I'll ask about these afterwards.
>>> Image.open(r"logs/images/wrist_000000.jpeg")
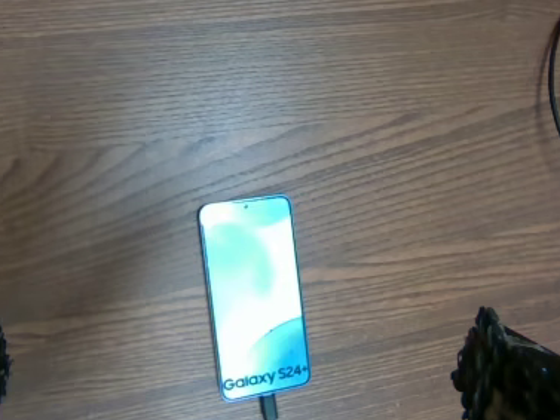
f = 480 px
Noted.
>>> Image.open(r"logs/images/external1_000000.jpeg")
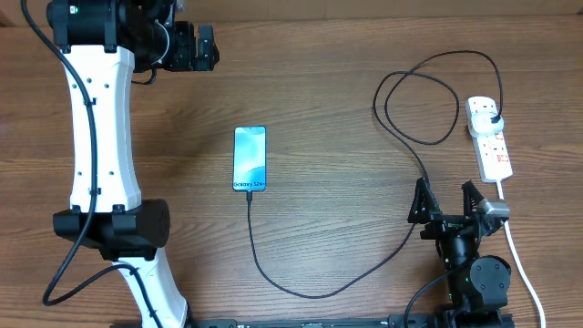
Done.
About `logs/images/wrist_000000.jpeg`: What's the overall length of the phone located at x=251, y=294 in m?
0.159

